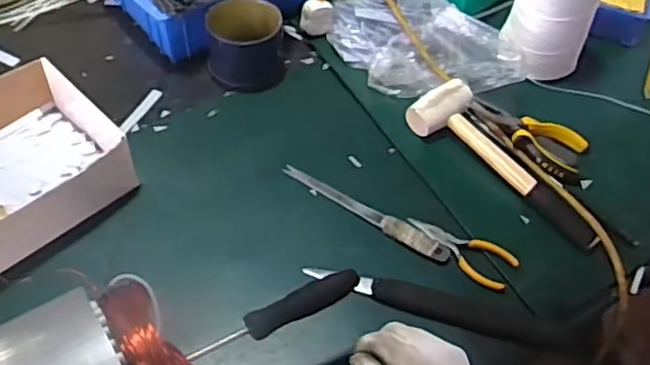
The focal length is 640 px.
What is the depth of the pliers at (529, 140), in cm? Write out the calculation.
Opposite edges: (469, 107), (577, 170)
Physical size across the line of sight ≈ 15.1 cm
Size in the image = √((577 - 469)² + (170 - 107)²) = 125 px
Depth = focal length × physical size / size in the image = 640 × 15.1 / 125 = 77.3 cm
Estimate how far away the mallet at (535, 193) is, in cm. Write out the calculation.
Opposite edges: (439, 85), (581, 248)
Physical size across the line of sight ≈ 25.0 cm
Size in the image = √((581 - 439)² + (248 - 85)²) = 216 px
Depth = focal length × physical size / size in the image = 640 × 25.0 / 216 = 74.1 cm
